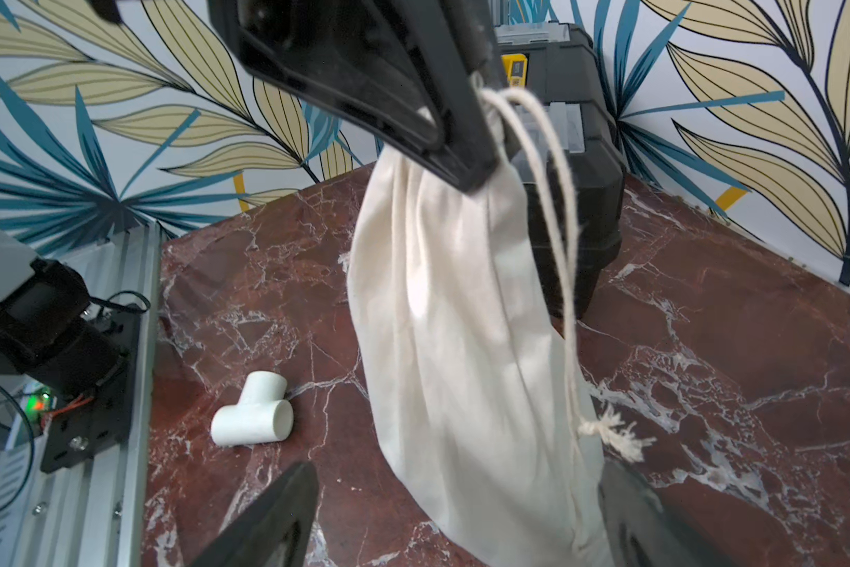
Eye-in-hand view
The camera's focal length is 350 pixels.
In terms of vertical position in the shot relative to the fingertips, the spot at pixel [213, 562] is further down.
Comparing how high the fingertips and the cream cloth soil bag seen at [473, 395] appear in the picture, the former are lower.
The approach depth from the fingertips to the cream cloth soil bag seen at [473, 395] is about 3.0cm.
